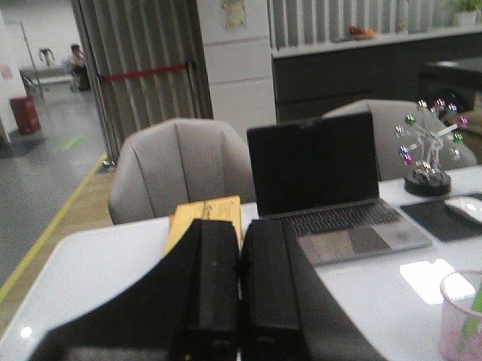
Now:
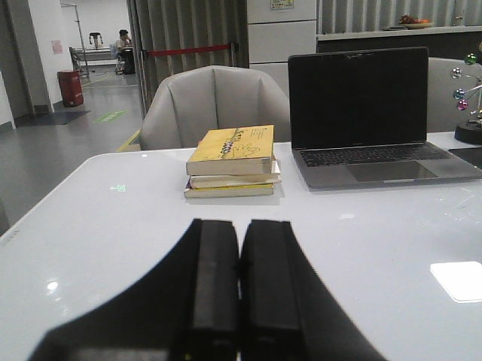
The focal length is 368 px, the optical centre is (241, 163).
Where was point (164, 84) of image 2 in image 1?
[128, 144]
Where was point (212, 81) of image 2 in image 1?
[175, 136]
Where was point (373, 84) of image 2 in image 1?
[327, 151]
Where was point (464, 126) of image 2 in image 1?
[411, 178]
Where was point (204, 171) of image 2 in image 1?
hidden
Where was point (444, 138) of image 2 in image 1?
[395, 189]
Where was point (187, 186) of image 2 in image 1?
hidden
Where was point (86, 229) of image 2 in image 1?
hidden
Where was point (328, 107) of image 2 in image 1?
[289, 174]
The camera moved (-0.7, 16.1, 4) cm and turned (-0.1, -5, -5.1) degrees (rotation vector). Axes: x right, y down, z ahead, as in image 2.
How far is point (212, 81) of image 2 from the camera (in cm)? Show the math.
Same point in image 1: (175, 136)
Lens distortion: small
Without the rotation = (175, 136) rotated by (0.1, 5, 5.1) degrees = (210, 131)
Parallax in y = 131 - 81 = 50 px
Pixels from centre = 131 - 163 = -32 px
Depth = (focal length * move down - pixels from centre * move ahead) / parallax = (368 * 16.1 - (-32) * 4) / 50 = (5924.8 - (-128)) / 50 = 6052.8 / 50 = 121.1 cm
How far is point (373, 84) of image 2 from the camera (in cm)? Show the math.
Same point in image 1: (327, 151)
Lens distortion: small
Without the rotation = (327, 151) rotated by (0.1, 5, 5.1) degrees = (362, 159)
Parallax in y = 159 - 84 = 75 px
Pixels from centre = 159 - 163 = -4 px
Depth = (focal length * move down - pixels from centre * move ahead) / parallax = (368 * 16.1 - (-4) * 4) / 75 = (5924.8 - (-16)) / 75 = 5940.8 / 75 = 79.2 cm
